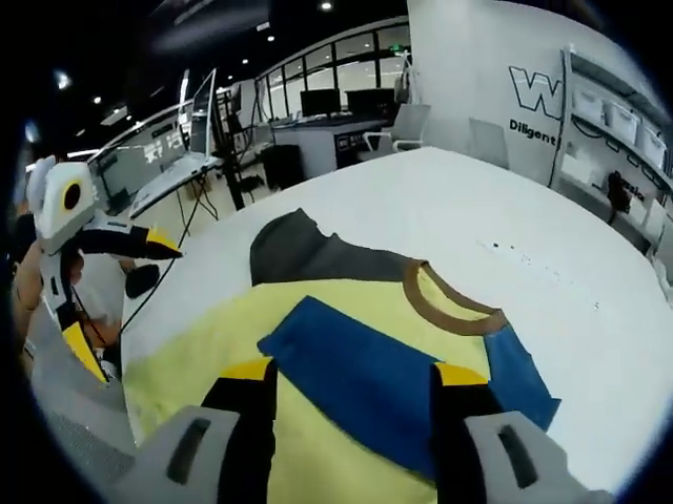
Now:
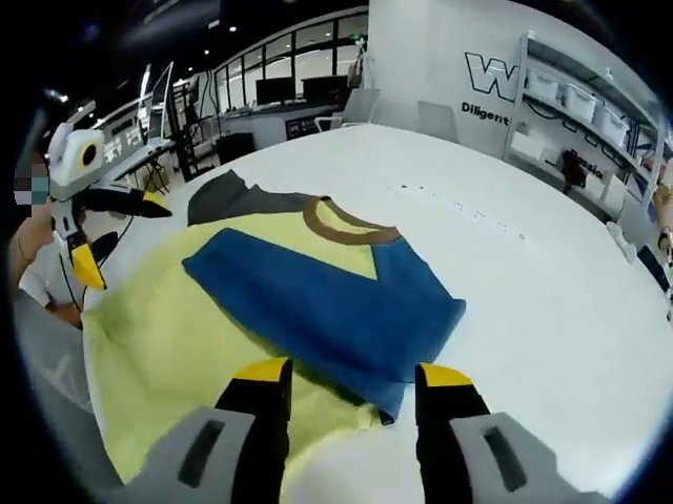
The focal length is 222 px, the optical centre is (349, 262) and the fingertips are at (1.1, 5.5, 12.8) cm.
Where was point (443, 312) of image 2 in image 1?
[543, 413]
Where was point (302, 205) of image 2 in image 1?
[400, 273]
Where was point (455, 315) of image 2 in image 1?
[550, 415]
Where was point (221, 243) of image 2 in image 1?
[306, 320]
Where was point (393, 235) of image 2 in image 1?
[501, 321]
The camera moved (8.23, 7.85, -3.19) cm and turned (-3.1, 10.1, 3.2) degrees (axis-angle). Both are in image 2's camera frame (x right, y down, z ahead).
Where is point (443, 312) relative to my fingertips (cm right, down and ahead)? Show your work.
Match in image 1: (543, 413)
Lens distortion: too large to triangulate
Depth ≈ 17.5 cm
Right of the camera ≈ 8.1 cm
Down from the camera ≈ 4.3 cm
Offset = (right, down, depth) - fingertips = (8.1, 4.3, 17.5) - (1.1, 5.5, 12.8) = (7.0, -1.2, 4.7) cm
Would the fingertips close on that exact spot? no
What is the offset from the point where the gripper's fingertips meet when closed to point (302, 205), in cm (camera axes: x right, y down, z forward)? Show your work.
Match in image 1: (400, 273)
Lens distortion: small
Corrected for the turn = (400, 273) rotated by (3.1, -10.1, -3.2) degrees = (360, 259)
Parallax in x = 360 - 302 = 58 px
Pixels from centre = 360 - 349 = 11 px
Depth = (focal length * move right - pixels from centre * move ahead) / parallax = (222 * 8.23 - 11 * (-3.19)) / 58 = (1827.06 - (-35.09)) / 58 = 1862.15 / 58 = 32.1 cm
Right of the camera ≈ -7.1 cm
Down from the camera ≈ -8.7 cm
Offset = (right, down, depth) - fingertips = (-7.1, -8.7, 32.1) - (1.1, 5.5, 12.8) = (-8.2, -14.2, 19.3) cm
Would the fingertips close on that exact spot? no
